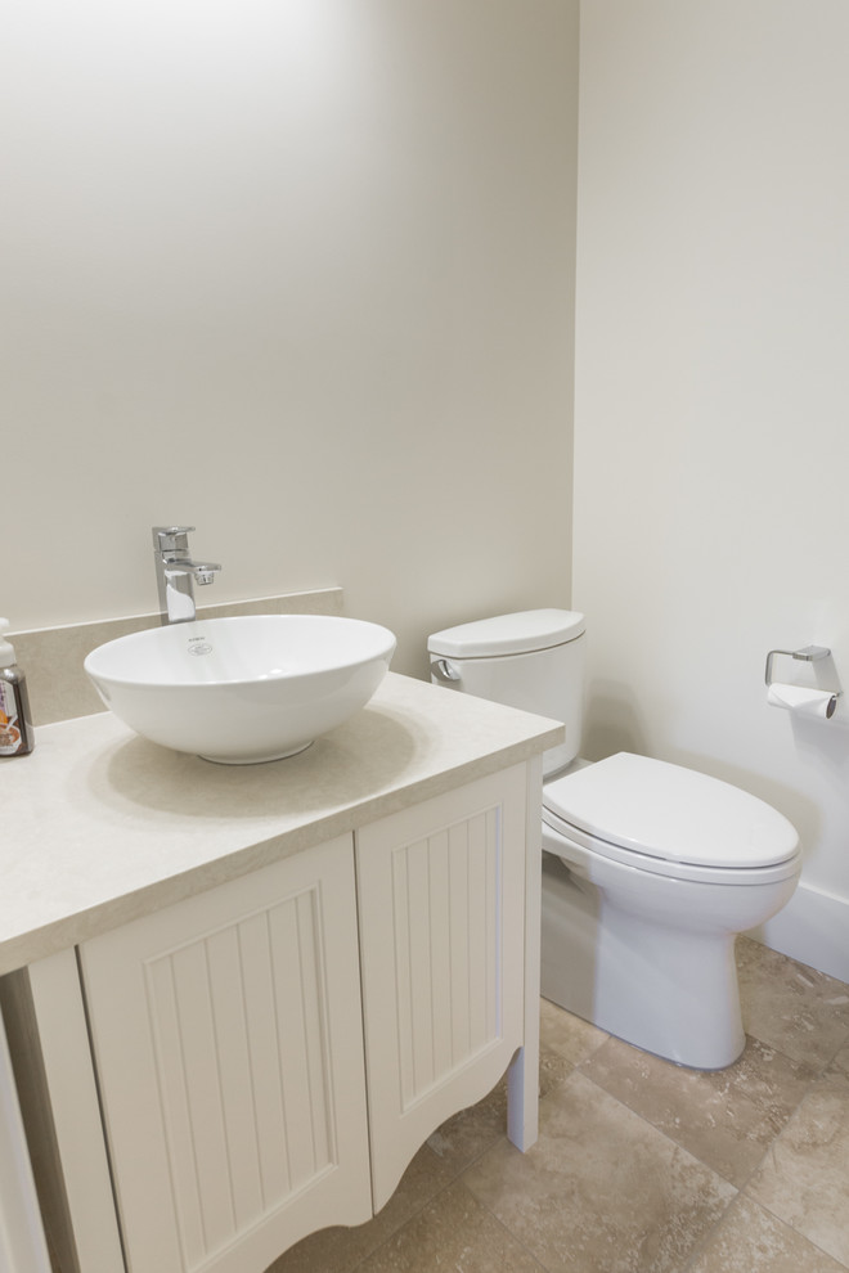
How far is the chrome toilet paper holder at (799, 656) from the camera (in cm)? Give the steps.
Edge pixels: (764, 668), (831, 654)
True size ≈ 14.7 cm
Apparent size = sqrt((831 - 764)^2 + (668 - 654)^2) = 68 px
Focal length ≈ 730 px
Depth = focal length * true size / apparent size = 730 * 14.7 / 68 = 157.8 cm
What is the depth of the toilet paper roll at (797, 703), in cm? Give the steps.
Edge pixels: (767, 692), (836, 708)
True size ≈ 15.1 cm
Apparent size = sqrt((836 - 767)^2 + (708 - 692)^2) = 71 px
Depth = focal length * true size / apparent size = 730 * 15.1 / 71 = 155.3 cm
